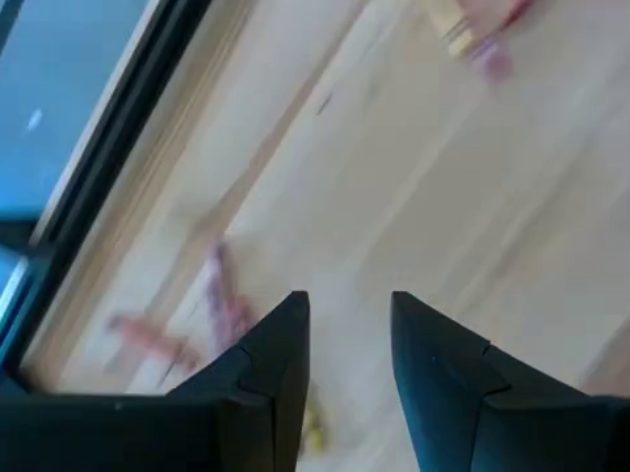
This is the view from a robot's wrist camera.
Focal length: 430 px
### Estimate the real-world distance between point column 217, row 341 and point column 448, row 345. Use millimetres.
It's about 249mm.

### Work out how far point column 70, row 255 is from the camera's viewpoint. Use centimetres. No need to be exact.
Roughly 33cm.

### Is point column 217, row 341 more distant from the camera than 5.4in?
Yes

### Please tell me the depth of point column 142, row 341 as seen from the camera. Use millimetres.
Depth: 317mm.

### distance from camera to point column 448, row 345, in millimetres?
Roughly 74mm from the viewpoint.

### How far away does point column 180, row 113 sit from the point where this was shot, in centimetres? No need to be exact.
Looks like 30cm.

